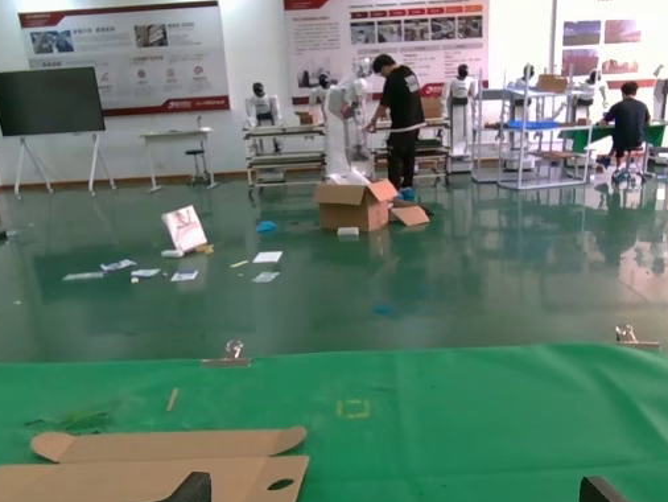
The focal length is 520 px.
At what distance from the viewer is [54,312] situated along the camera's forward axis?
327.6 centimetres

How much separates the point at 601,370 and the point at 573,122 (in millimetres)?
6561

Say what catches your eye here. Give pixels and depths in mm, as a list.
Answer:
- holed lid (111, 496): 469 mm

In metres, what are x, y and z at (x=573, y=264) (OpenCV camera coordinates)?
(1.786, 0.103, 3.746)

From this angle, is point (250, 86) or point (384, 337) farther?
point (250, 86)

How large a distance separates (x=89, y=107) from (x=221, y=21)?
214.7 centimetres

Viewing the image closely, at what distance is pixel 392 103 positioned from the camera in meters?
5.261

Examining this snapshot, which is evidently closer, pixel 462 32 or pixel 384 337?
pixel 384 337

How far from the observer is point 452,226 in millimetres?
4853

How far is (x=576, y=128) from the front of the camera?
20.184 ft

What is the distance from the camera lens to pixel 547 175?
6.748 meters

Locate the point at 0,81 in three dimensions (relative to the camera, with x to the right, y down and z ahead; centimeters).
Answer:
(-442.4, -225.3, 715.4)

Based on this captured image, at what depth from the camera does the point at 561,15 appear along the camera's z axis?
6.635 metres

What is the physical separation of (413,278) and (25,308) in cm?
253.7

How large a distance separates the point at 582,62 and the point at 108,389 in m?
7.541

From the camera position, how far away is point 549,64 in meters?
6.869

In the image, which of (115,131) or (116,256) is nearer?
(116,256)

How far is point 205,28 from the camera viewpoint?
713.3cm
